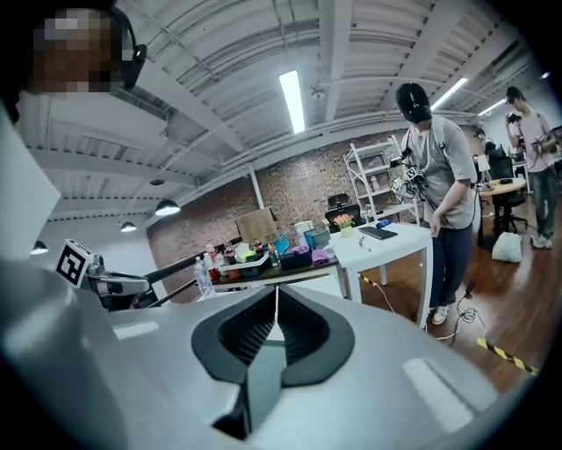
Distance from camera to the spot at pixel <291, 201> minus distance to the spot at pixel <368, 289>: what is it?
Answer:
Roughly 165cm
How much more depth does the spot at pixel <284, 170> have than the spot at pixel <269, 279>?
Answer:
Roughly 203cm
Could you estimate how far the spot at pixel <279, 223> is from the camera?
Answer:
Roughly 297cm
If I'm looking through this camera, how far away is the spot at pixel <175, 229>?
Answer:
Roughly 374cm
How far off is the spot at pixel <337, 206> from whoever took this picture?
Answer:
Roughly 168cm
